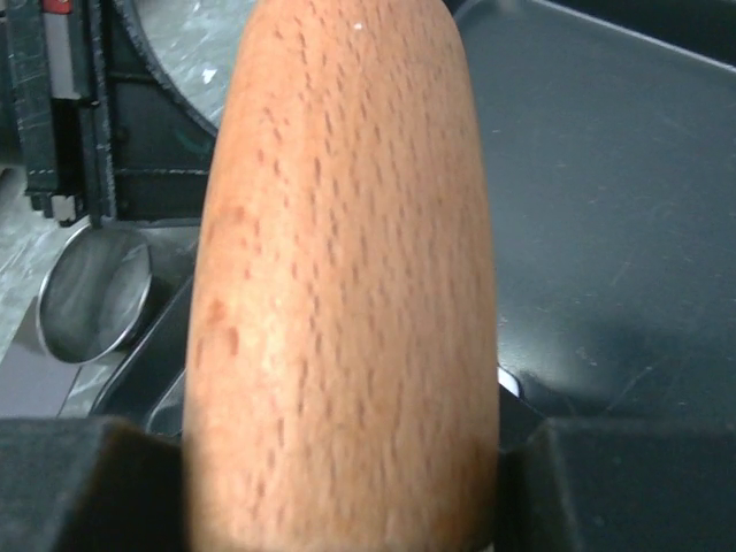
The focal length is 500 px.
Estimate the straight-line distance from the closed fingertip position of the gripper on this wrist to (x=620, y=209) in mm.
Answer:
117

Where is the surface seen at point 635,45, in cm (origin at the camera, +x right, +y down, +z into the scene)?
(12.1, -10.5, 21.4)

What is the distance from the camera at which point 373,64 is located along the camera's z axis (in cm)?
5.8

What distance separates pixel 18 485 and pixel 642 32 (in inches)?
10.32

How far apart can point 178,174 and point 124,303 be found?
0.12 meters

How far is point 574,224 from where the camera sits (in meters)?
0.20

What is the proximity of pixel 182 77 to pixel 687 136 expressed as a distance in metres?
0.31

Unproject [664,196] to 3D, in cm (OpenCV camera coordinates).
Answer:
(12.0, -3.3, 19.2)

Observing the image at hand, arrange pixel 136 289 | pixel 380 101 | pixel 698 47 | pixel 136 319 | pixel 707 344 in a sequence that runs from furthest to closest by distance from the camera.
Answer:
1. pixel 136 289
2. pixel 136 319
3. pixel 698 47
4. pixel 707 344
5. pixel 380 101

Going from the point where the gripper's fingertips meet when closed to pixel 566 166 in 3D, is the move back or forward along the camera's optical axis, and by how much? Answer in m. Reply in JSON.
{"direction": "forward", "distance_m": 0.064}

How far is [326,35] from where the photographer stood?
5.9 cm

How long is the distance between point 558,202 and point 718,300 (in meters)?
0.07

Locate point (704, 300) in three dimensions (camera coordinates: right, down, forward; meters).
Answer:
(0.126, 0.009, 0.175)

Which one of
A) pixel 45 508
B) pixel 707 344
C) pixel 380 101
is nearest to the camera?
pixel 45 508

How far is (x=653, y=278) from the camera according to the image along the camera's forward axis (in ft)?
0.61

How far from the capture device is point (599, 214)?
20.1 cm

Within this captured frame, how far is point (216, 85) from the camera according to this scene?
1.093ft

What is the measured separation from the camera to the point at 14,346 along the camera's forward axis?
1.130ft

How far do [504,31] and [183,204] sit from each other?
0.18 meters

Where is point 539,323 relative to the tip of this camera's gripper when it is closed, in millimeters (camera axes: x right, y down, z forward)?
(63, 2, 51)

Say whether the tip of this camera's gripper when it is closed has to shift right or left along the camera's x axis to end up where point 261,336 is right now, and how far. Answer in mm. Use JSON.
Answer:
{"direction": "left", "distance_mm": 17}

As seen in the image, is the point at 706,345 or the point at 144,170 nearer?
the point at 706,345

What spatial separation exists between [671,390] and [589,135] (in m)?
0.11

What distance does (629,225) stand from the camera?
0.20 meters

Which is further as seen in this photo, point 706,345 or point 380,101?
point 706,345

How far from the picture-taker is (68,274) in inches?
11.82

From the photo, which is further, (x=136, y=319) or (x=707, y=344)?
(x=136, y=319)
